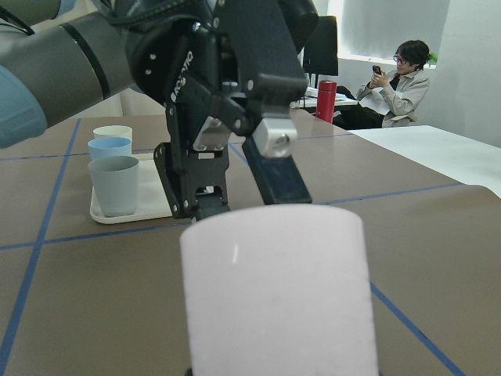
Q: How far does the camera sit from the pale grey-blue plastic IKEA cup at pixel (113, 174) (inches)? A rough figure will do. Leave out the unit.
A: 21
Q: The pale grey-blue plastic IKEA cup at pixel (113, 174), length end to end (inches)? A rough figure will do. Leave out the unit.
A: 4
